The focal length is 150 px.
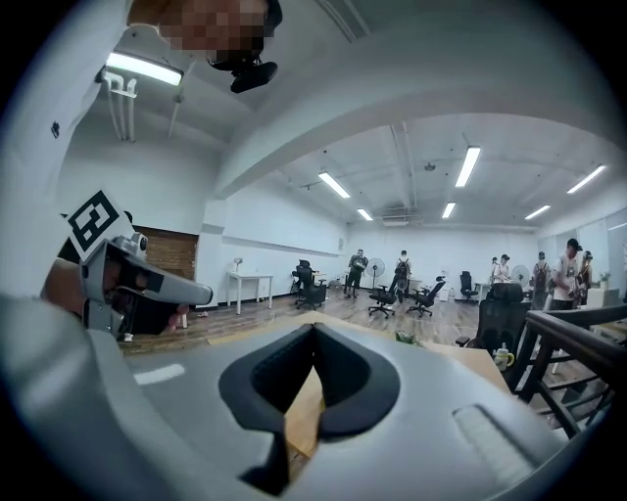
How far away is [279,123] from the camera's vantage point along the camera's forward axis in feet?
3.987

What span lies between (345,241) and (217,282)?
524.6cm

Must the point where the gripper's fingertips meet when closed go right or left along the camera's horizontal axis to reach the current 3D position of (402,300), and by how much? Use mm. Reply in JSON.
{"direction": "right", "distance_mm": 2771}

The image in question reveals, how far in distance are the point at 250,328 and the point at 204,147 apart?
11.158 feet

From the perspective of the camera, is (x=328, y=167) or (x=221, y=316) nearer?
(x=221, y=316)

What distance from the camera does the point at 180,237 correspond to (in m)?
2.097

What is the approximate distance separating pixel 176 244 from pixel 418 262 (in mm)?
6827

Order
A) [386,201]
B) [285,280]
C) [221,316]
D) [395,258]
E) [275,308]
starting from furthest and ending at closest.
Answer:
[395,258] → [386,201] → [285,280] → [275,308] → [221,316]

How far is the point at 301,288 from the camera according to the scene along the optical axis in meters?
3.636

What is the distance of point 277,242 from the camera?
146.32 inches

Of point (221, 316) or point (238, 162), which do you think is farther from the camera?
point (221, 316)

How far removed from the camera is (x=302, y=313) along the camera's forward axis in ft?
9.836

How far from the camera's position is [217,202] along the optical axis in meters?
2.309

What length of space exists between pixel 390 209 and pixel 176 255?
6.416m

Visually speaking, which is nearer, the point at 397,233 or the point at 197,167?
the point at 197,167

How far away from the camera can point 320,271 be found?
5.281 metres

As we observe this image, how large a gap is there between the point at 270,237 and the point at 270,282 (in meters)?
1.129

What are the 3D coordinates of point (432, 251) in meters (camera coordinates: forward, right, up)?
(4.515, 4.273, -0.057)

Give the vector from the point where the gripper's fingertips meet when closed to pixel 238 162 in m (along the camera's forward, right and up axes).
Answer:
(1.607, -1.010, 1.239)

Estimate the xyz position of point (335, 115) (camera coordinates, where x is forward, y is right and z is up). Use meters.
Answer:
(0.805, 0.149, 0.922)

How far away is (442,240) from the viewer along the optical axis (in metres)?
4.333

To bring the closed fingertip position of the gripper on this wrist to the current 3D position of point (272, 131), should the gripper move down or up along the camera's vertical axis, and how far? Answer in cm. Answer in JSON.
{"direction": "up", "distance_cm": 129.3}

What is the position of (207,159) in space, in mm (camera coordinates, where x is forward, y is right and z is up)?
(2207, -2028, 1725)

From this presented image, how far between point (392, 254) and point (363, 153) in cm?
407.3

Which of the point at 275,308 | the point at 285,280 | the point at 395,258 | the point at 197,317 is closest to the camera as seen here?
the point at 197,317

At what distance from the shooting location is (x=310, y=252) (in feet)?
15.746

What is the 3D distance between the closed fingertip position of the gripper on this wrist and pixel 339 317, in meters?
3.158
